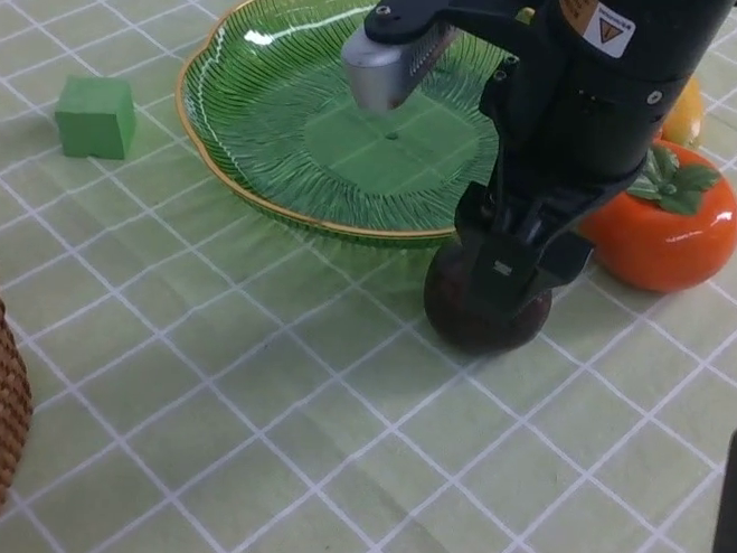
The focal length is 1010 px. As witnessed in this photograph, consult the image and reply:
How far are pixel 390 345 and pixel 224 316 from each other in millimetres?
85

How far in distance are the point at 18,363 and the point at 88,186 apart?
14.9cm

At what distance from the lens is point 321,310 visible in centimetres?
51.1

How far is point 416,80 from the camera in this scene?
1.216 feet

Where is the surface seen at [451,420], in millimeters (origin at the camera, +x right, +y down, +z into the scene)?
(39, 67, 475)

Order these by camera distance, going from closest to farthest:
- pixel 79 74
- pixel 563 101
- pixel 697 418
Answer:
pixel 563 101
pixel 697 418
pixel 79 74

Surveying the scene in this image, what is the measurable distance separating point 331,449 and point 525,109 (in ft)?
0.605

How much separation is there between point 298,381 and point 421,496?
3.29 inches

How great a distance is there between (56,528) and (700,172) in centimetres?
34.0

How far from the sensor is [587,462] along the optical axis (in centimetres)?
46.0

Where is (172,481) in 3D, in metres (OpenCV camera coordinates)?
(-0.086, 0.090, 0.451)

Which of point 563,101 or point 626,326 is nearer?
point 563,101

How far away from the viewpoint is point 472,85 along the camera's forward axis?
2.083 feet

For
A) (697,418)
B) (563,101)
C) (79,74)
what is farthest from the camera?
(79,74)

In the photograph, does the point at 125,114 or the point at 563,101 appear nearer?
the point at 563,101

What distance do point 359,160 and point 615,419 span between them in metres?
0.213

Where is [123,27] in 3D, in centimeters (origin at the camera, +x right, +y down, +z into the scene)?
(-16.0, -16.3, 66.4)

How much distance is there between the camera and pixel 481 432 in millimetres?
472

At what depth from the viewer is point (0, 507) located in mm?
430

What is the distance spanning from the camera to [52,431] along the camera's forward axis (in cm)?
46.1

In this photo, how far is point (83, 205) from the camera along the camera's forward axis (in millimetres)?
552

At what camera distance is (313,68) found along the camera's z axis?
2.108ft
